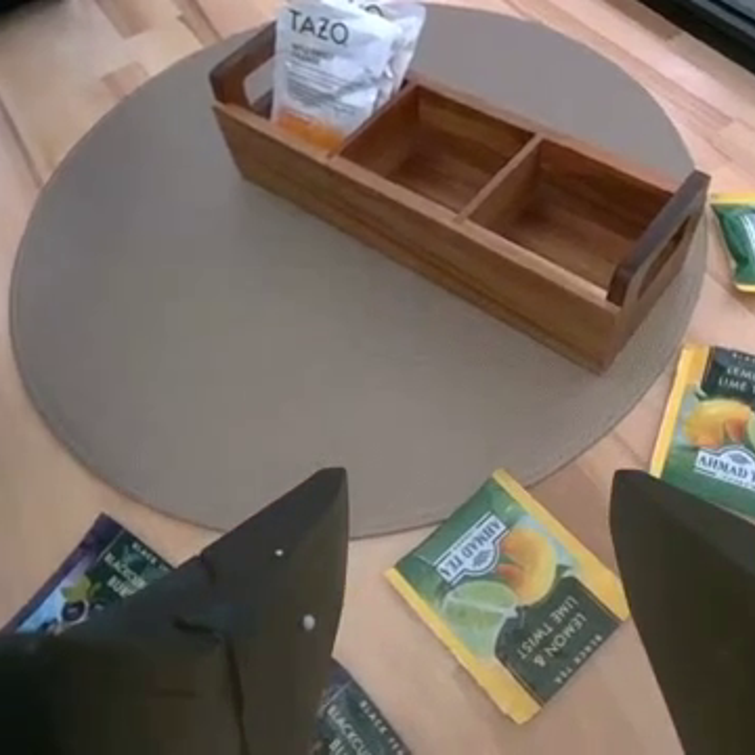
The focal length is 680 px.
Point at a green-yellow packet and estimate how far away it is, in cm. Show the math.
Location: (508, 588)
Endpoints: (441, 525), (579, 663)
Apparent size = √((579 - 441)² + (663 - 525)²) = 195 px
True size ≈ 7.3 cm
Distance from the camera = focal length × true size / apparent size = 680 × 7.3 / 195 = 25.5 cm
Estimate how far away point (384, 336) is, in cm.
33.2
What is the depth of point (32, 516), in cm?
30.3
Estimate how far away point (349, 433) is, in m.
0.309
